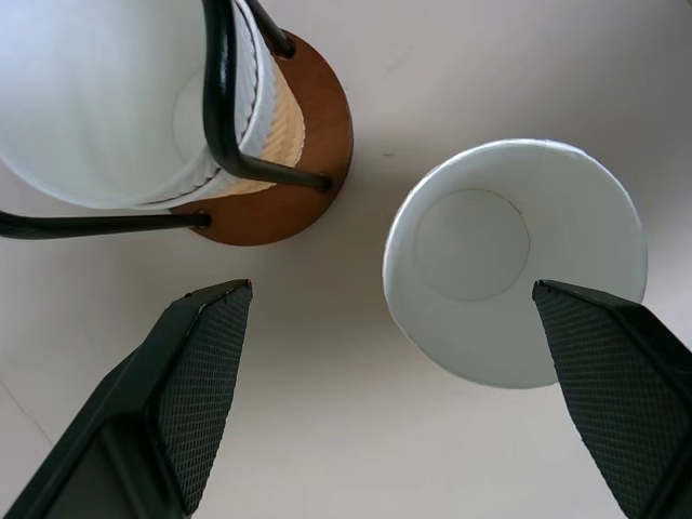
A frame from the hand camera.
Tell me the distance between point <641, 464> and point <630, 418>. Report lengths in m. 0.007 m
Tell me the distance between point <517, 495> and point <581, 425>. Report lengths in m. 0.173 m
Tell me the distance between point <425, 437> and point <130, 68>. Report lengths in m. 0.215 m
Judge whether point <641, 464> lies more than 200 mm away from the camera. no
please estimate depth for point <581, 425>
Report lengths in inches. 3.3 in
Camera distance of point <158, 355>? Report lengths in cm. 6.5 cm
